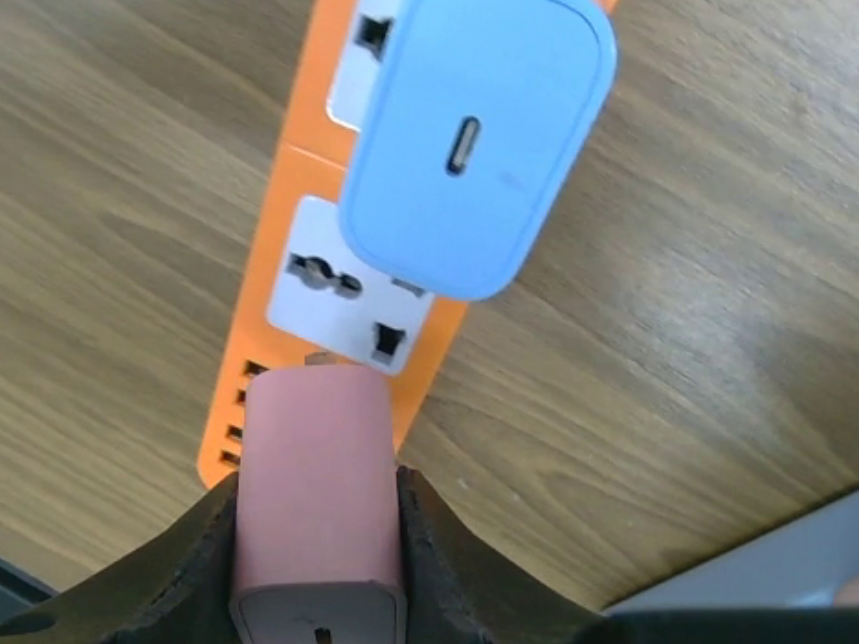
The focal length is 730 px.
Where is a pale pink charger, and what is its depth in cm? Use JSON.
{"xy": [318, 600], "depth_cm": 11.2}
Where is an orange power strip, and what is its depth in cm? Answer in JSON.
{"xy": [314, 155], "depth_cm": 14.3}
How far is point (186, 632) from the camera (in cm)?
8.7
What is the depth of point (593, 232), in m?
0.167
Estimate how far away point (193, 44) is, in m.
0.168
